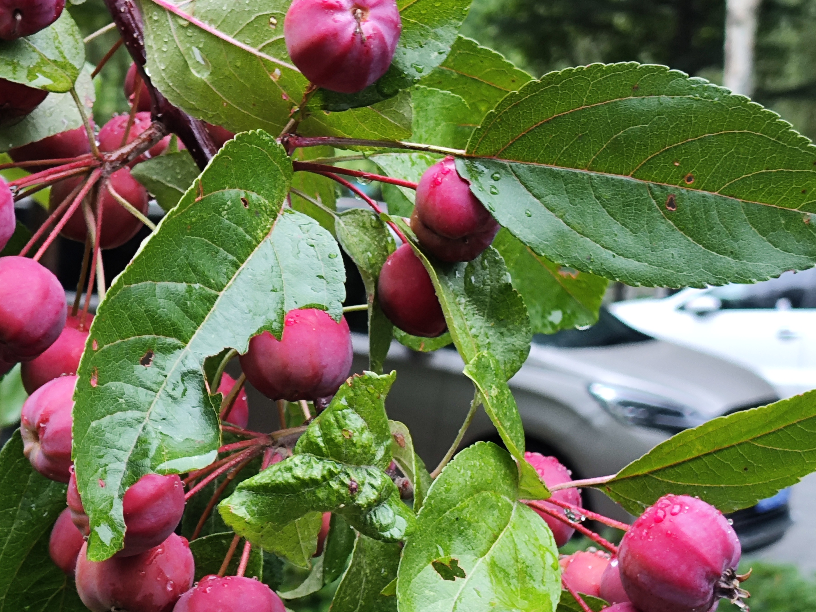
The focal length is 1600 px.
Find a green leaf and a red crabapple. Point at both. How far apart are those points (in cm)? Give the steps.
Green leaf: at (191, 323), depth ≈ 30.2 cm
Red crabapple: at (342, 30), depth ≈ 31.9 cm
Gap across the image ≈ 6.5 cm
Depth gap = 31.9 − 30.2 = 1.7 cm
Total distance = √(gap across the image² + depth gap²) = √(6.5² + 1.7²) = 6.7 cm
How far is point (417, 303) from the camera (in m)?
0.348
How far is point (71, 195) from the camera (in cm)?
37.8
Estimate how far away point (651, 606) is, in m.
0.343
